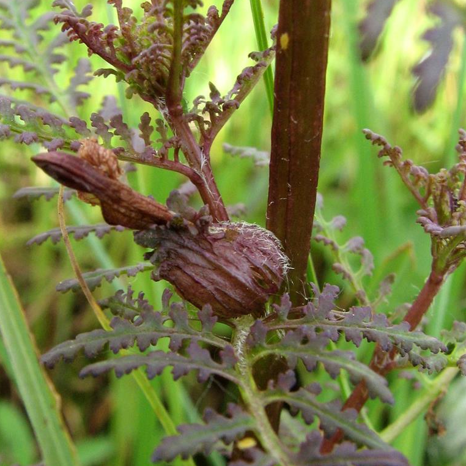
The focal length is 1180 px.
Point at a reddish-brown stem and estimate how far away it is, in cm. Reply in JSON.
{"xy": [197, 163], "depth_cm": 10.4}
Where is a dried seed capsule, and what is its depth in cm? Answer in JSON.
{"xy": [218, 264], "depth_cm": 9.9}
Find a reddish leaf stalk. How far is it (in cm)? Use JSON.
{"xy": [387, 359], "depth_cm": 11.5}
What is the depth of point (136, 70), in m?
0.10
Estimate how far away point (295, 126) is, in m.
0.10
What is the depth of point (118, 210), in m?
0.10
